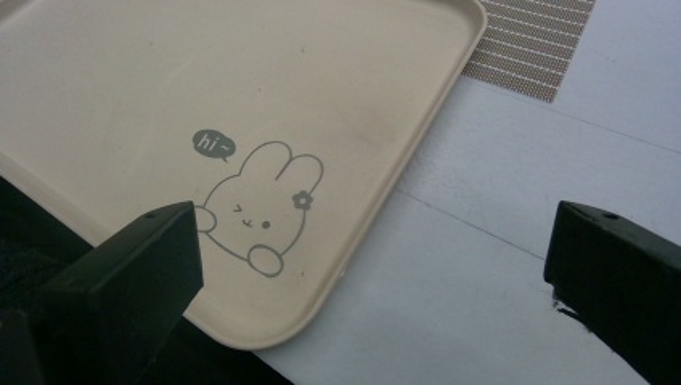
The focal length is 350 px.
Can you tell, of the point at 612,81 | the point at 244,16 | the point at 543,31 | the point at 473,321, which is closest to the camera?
the point at 473,321

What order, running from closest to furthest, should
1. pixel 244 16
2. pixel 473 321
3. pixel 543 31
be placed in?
1. pixel 473 321
2. pixel 543 31
3. pixel 244 16

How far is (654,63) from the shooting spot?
218 mm

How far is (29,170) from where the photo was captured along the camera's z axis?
22.5cm

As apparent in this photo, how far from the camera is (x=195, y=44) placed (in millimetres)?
265

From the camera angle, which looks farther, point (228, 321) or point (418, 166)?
point (418, 166)

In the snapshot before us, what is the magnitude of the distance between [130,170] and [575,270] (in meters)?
0.23

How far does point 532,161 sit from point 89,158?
27.2 centimetres

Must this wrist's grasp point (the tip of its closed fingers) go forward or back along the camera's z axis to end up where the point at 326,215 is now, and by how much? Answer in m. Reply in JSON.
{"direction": "forward", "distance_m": 0.077}

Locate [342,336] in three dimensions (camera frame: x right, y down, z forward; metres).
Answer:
(0.001, 0.067, 0.162)

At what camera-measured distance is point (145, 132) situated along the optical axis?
230 millimetres

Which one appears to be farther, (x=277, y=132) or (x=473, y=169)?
(x=277, y=132)

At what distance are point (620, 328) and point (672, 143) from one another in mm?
182

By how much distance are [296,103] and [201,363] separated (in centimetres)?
15.8

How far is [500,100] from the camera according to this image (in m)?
0.21

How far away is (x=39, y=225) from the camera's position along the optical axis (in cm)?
22.1

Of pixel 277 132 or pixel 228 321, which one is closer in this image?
pixel 228 321

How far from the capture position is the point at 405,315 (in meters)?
0.16

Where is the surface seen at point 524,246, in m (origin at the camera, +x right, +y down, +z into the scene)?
(0.093, 0.027, 0.174)

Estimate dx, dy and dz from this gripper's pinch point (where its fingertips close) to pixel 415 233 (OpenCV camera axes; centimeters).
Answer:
(3.0, 1.5, 6.9)

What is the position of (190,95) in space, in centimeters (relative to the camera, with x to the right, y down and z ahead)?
(-10.4, -6.7, 24.1)

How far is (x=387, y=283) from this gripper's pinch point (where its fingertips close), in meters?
0.07

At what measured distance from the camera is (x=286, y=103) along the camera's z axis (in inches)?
9.00

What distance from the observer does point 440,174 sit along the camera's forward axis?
0.20 metres

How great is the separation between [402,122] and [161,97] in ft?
0.55

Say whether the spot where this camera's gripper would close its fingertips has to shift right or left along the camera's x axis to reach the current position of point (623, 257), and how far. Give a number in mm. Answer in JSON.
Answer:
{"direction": "right", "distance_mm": 50}
